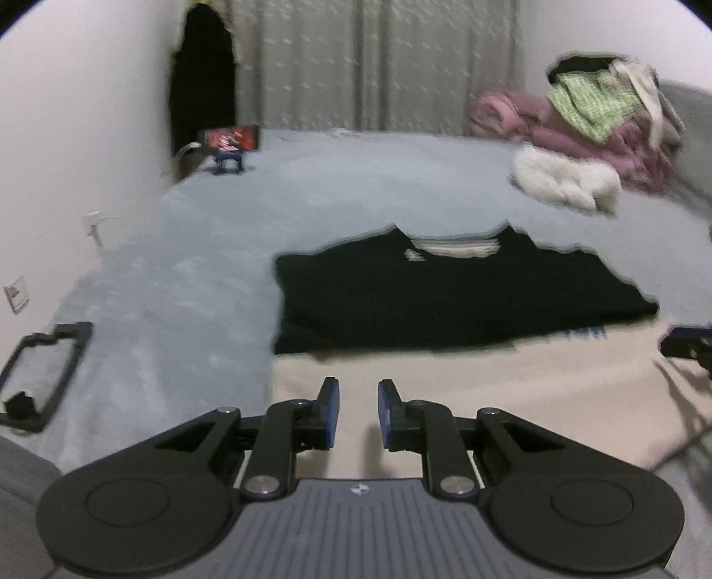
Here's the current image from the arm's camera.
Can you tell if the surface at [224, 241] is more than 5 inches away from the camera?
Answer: yep
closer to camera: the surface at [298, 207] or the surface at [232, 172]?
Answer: the surface at [298, 207]
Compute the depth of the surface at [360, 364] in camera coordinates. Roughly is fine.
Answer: 8 inches
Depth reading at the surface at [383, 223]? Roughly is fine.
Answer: 14 inches
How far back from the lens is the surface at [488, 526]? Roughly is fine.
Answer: 2 inches
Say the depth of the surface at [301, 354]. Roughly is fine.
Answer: 8 inches
